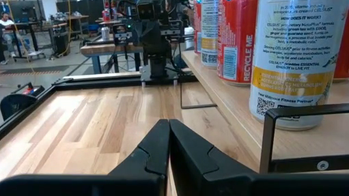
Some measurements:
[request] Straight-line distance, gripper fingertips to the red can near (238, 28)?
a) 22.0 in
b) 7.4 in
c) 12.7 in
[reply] b)
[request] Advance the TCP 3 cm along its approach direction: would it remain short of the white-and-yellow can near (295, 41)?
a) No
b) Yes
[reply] b)
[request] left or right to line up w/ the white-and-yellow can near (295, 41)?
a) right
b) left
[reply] a)
